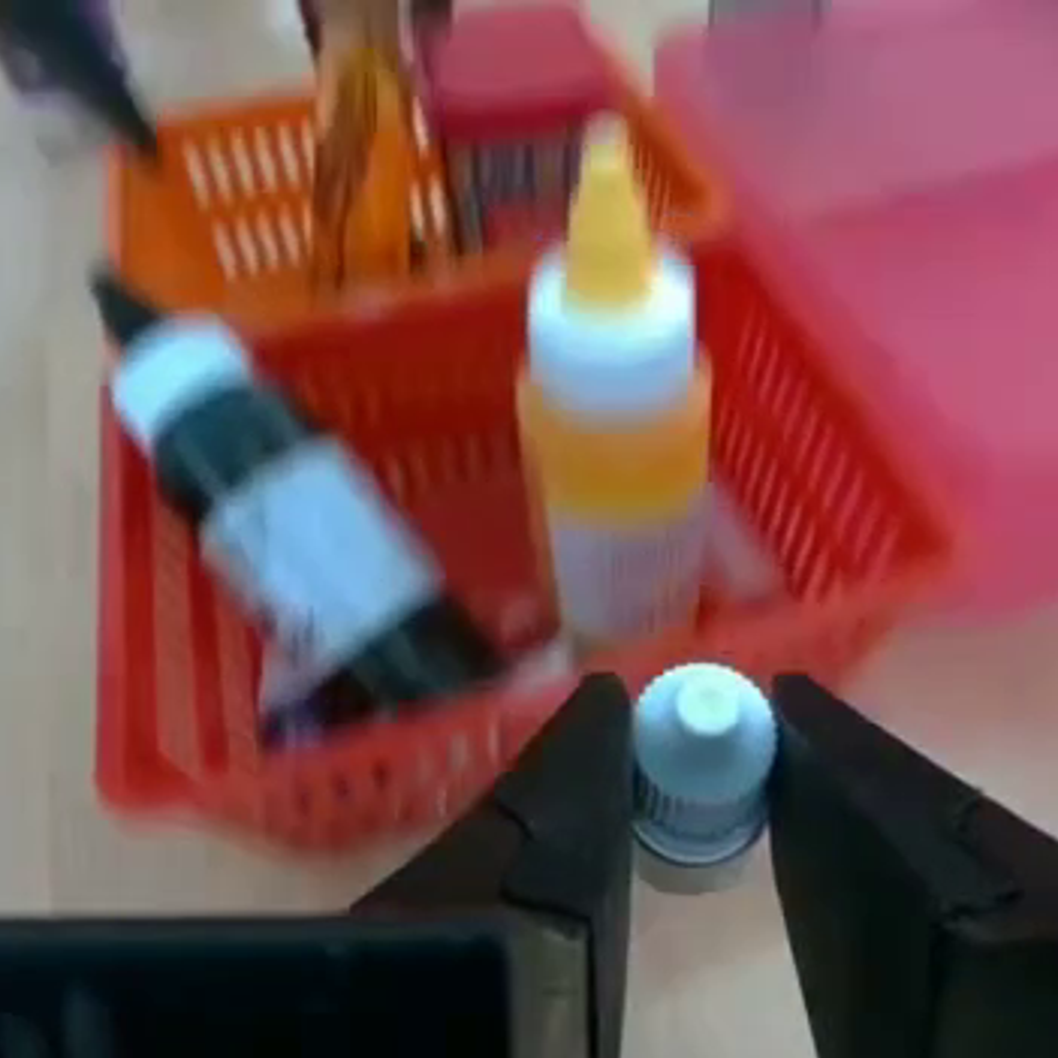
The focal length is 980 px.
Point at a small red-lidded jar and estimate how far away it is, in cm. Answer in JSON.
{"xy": [519, 85], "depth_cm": 23.4}
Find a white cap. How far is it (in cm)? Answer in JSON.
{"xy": [700, 721], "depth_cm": 9.6}
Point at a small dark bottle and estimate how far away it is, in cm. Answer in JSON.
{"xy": [311, 547], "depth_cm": 19.3}
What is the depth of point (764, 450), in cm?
23.4
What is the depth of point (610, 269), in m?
0.154
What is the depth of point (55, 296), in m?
0.330
